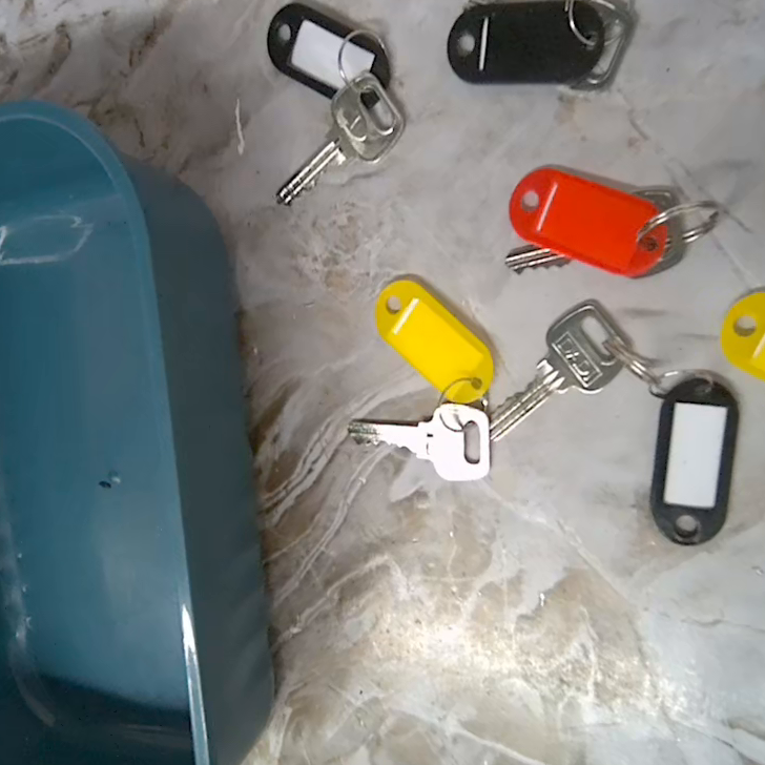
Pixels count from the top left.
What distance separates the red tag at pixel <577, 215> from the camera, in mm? 219 millimetres
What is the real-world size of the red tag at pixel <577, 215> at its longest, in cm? 4.9 centimetres
